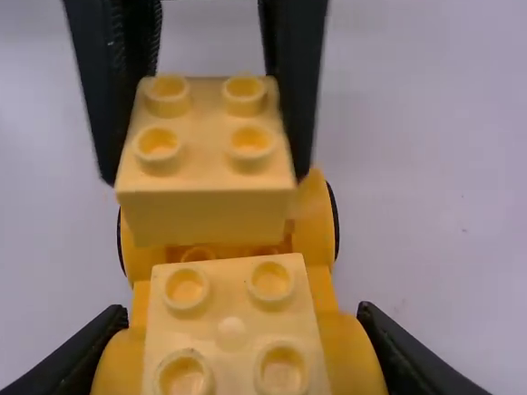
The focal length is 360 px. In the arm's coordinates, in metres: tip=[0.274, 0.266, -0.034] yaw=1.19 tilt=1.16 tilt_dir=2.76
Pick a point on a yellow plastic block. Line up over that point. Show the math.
Yellow plastic block: at (233, 342)
Where the gripper would land: (240, 324)
Error right in the picture: about -0.001 m
Error up in the picture: about -0.013 m
Picture right, in the arm's axes = (cos(yaw), sin(yaw)) = (cos(1.19), sin(1.19)) = (0.372, 0.928)
Picture up, in the arm's axes = (-sin(yaw), cos(yaw)) = (-0.928, 0.372)
Move = error right * picture right + error up * picture up = -0.001 * (0.372, 0.928) + (-0.013) * (-0.928, 0.372) = (0.012, -0.006) m
New position = tip + move = (0.274, 0.266) + (0.012, -0.006) = (0.286, 0.260) m
Length of the move = sqrt(0.012^2 + (-0.006)^2) = 0.013 m
Lined up to begin with (within 0.02 m)? 0.013 < 0.02, so yes
